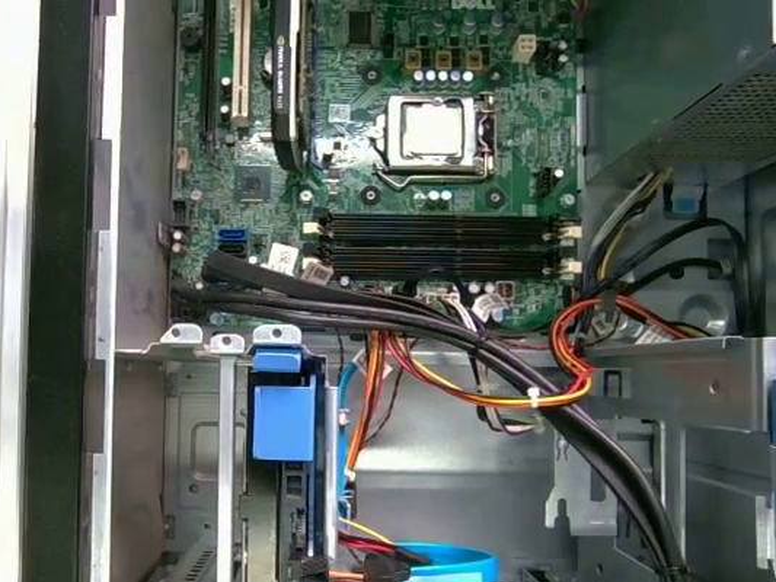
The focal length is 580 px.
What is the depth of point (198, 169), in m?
0.352
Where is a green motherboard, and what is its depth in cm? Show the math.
Pixel: (376, 51)
Opposite edges: (176, 140), (575, 140)
Apparent size = 575 − 176 = 399 px
Physical size ≈ 24.5 cm
Distance from the camera = focal length × physical size / apparent size = 580 × 24.5 / 399 = 35.6 cm
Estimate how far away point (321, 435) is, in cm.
21.5
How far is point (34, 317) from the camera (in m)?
0.191
